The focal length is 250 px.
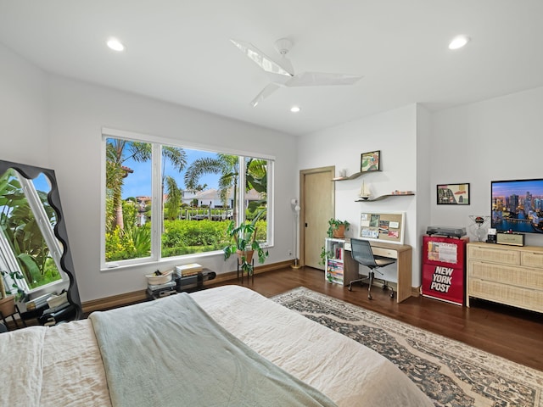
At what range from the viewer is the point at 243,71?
2.71 meters

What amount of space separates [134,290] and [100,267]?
52 centimetres

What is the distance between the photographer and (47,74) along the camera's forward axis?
2734 millimetres

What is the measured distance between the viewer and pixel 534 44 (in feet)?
7.22

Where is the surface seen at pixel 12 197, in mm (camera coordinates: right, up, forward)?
(-2279, 56, 2209)

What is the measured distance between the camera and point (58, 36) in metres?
2.14

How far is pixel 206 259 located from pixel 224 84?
102 inches

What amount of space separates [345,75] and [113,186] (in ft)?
9.97

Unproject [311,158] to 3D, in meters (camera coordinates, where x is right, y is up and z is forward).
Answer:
(0.81, 0.90, 5.08)

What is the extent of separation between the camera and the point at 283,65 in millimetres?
2090

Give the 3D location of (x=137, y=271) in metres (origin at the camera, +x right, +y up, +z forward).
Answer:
(-1.78, -0.91, 3.35)

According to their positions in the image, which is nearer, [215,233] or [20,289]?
[20,289]

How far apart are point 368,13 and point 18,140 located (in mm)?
3284

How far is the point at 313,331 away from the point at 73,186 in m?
3.08

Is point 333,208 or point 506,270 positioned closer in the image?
point 506,270

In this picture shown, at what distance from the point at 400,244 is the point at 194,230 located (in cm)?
314

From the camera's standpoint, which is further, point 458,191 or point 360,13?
point 458,191

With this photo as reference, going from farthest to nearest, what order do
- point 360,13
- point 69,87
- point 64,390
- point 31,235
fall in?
point 69,87, point 31,235, point 360,13, point 64,390

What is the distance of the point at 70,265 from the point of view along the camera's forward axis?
267 cm

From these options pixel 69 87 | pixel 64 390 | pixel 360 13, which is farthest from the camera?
pixel 69 87

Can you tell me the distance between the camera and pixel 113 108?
3.14 meters

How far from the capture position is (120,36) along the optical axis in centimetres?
215

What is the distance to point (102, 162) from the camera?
309 centimetres
